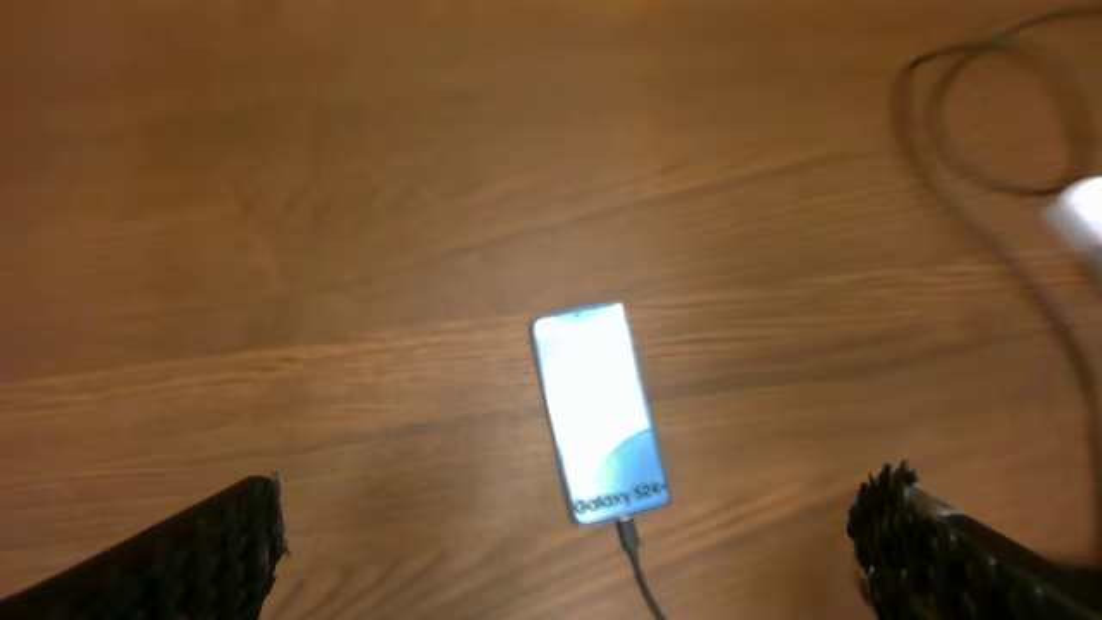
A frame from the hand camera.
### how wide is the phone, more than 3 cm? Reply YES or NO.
YES.

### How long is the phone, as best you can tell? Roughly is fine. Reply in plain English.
In the real world, the longest dimension of the phone is about 16 cm.

